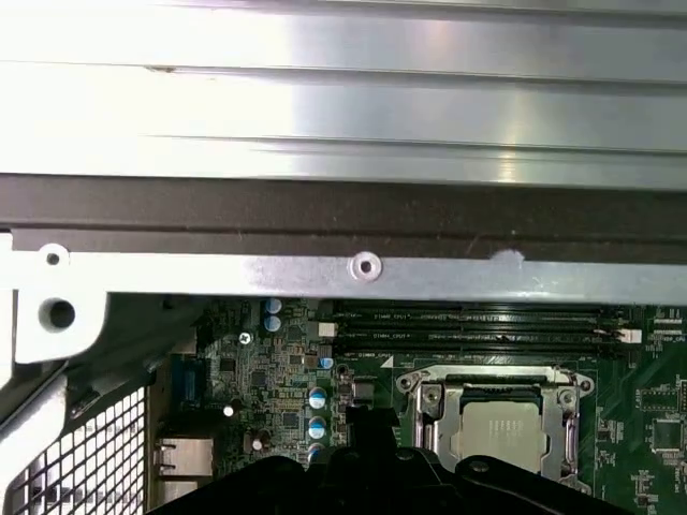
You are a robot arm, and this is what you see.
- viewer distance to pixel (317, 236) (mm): 68
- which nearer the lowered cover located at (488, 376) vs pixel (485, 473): pixel (485, 473)
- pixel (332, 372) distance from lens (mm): 217
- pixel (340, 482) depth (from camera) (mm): 95
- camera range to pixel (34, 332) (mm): 69
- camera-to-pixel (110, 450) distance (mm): 151
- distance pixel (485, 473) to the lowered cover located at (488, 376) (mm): 119
